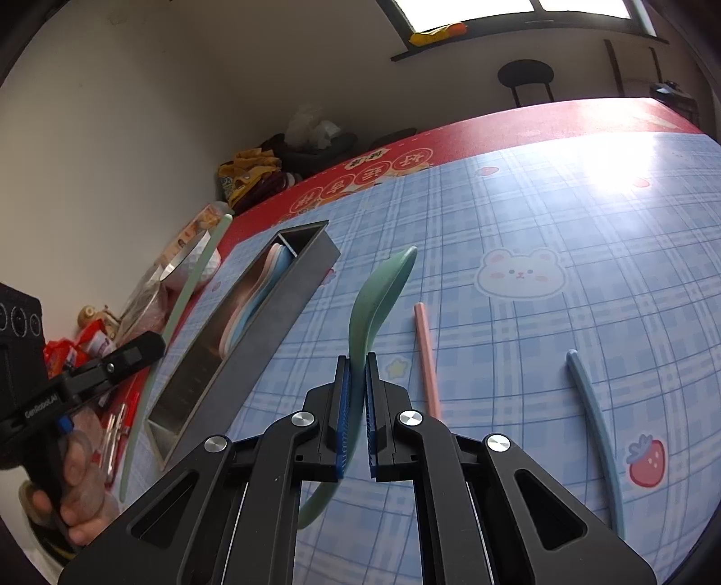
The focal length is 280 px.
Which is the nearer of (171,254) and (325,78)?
(171,254)

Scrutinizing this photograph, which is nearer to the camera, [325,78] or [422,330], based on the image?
[422,330]

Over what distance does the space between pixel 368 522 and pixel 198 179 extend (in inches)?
45.89

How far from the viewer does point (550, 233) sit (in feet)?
0.569

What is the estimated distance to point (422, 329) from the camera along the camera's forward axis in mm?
175

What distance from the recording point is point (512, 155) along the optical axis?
27.2 centimetres

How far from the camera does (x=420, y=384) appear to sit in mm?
157

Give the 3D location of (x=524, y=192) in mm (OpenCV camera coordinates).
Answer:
(163, -102, 218)

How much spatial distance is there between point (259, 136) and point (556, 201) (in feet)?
4.652

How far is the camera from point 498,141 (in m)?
0.313

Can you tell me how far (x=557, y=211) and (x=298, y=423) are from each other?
0.798ft

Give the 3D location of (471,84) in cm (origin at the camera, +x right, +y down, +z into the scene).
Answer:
(48.1, -89.0, 82.5)

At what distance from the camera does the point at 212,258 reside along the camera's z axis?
50.3 centimetres

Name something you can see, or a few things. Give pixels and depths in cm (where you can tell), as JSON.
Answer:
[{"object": "tray", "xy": [288, 306], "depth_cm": 25.2}, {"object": "green spoon", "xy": [383, 288], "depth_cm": 11.3}, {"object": "pink chopstick", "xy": [426, 355], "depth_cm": 16.1}, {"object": "blue chopstick", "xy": [594, 432]}]

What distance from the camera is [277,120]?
1.130 metres

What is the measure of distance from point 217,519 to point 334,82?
1.361m

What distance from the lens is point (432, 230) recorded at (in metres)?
0.249

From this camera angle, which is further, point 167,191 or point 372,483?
point 167,191
